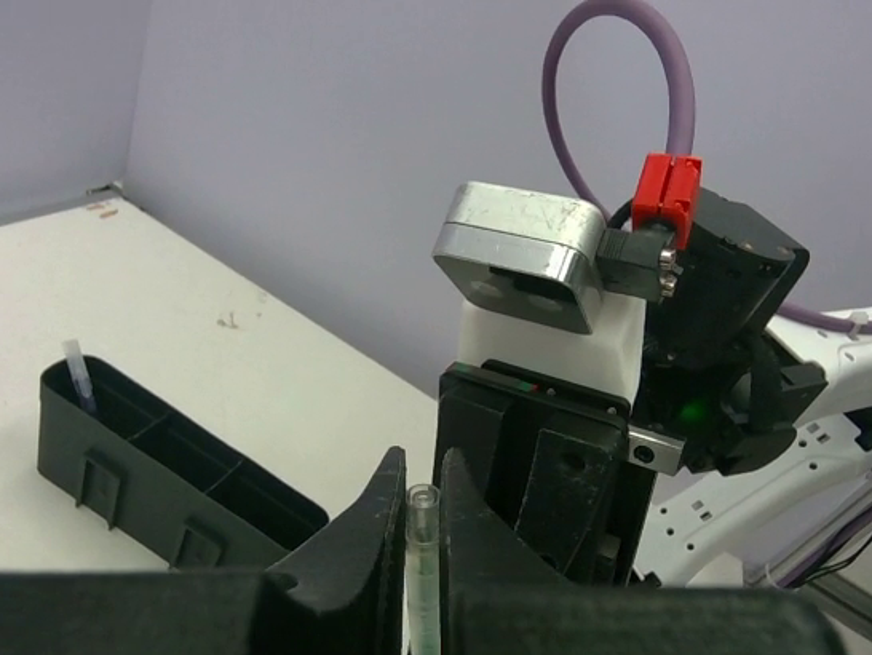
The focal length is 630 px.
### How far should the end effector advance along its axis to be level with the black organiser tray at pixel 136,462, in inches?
7.0 inches

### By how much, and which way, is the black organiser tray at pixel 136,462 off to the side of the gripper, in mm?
left by 221 millimetres

